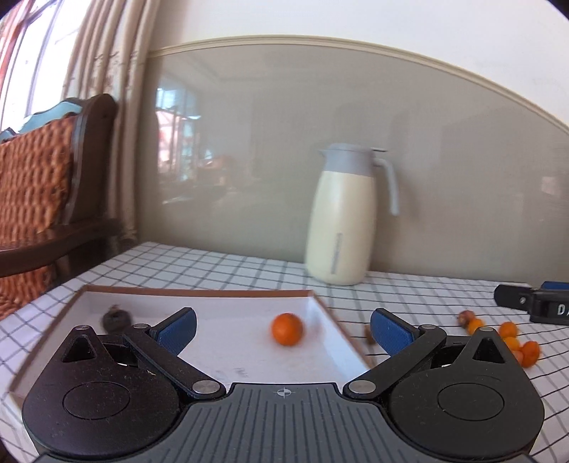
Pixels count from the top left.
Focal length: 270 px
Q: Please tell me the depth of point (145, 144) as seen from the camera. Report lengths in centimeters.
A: Around 63.7 centimeters.
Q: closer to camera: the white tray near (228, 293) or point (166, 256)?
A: It looks like the white tray near (228, 293) is nearer.
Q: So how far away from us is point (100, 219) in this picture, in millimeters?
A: Estimated at 563 millimeters.
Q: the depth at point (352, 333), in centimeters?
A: That's 36.0 centimeters.
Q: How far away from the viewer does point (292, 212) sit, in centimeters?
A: Close to 64.1 centimeters.
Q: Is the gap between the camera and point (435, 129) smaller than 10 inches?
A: Nope.
